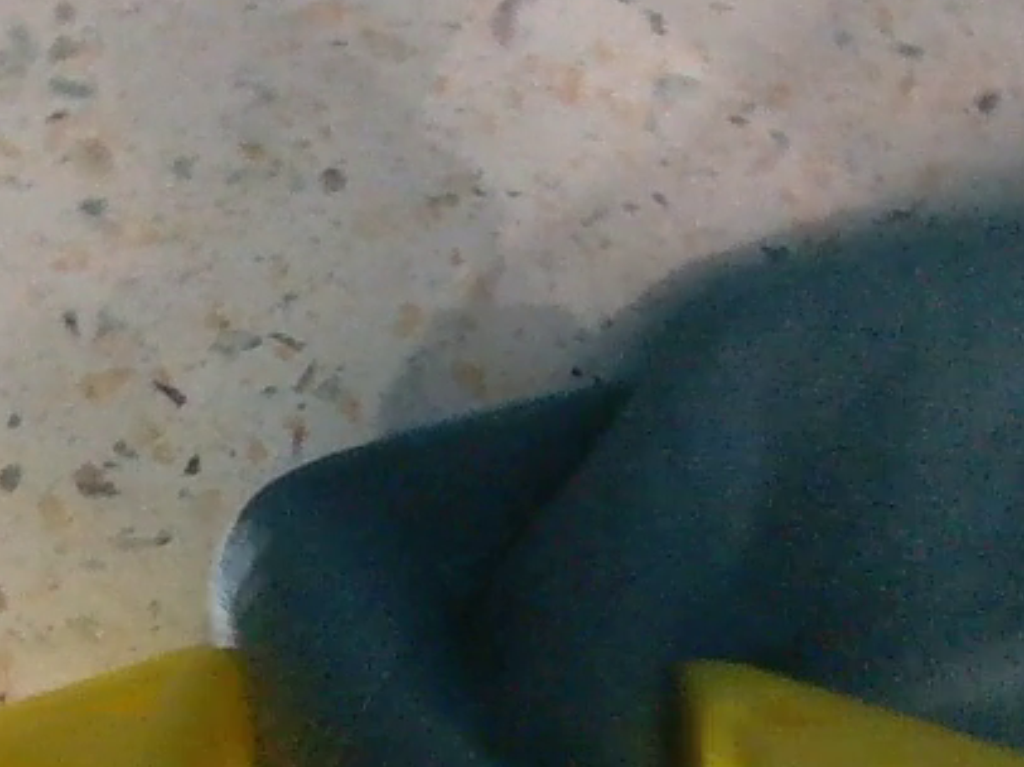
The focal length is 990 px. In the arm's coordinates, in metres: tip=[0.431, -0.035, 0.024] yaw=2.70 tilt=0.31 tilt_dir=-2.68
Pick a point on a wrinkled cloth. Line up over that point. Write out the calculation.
Wrinkled cloth: pixel (924, 468)
Going straight down, the gripper lands at: (452, 707)
Offset right in the image: about 0.048 m
Offset up in the image: about 0.020 m
Image right, in the arm's axes = (cos(yaw), sin(yaw)) = (cos(2.70), sin(2.70)) = (-0.904, 0.427)
Image up, in the arm's axes = (-sin(yaw), cos(yaw)) = (-0.427, -0.904)
Move = offset right * image right + offset up * image up = 0.048 * (-0.904, 0.427) + 0.020 * (-0.427, -0.904) = (-0.052, 0.002) m
Goal = tip + move = (0.431, -0.035) + (-0.052, 0.002) = (0.379, -0.033) m
Length of the move = sqrt((-0.052)^2 + 0.002^2) = 0.052 m
Lined up before the move (within 0.02 m)? 0.052 >= 0.02, so no
